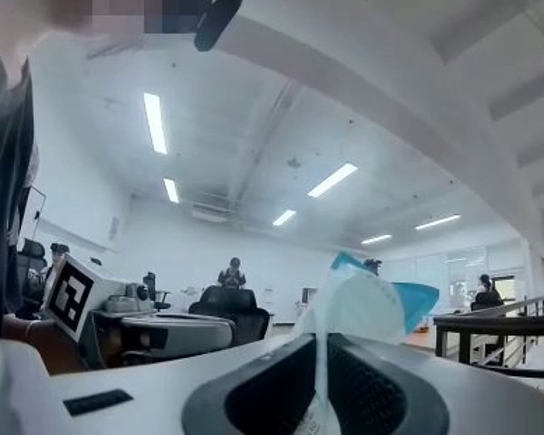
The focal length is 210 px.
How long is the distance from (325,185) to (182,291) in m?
4.711

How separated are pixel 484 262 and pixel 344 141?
15.200 ft

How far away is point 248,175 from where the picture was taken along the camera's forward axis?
473.2 cm

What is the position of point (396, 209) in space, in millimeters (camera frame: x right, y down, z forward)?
(3468, -279, 5256)

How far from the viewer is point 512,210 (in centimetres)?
169.6

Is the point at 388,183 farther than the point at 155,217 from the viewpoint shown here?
No

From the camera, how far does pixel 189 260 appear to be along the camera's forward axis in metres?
5.875

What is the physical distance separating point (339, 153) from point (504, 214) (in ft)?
9.500

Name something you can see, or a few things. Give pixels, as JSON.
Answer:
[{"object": "packet", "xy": [353, 304]}]

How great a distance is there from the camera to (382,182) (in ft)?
14.083

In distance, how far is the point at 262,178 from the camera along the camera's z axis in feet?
15.705

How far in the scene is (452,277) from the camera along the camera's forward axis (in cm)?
404.0

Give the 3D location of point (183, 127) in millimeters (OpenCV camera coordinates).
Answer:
(-1534, -1502, 3519)

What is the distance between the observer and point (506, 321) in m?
0.481

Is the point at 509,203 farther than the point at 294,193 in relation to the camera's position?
No

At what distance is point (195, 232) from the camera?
6129 mm

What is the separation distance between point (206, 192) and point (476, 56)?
6021 millimetres

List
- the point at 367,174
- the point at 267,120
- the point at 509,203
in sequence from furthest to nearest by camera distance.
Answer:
the point at 367,174 > the point at 267,120 > the point at 509,203
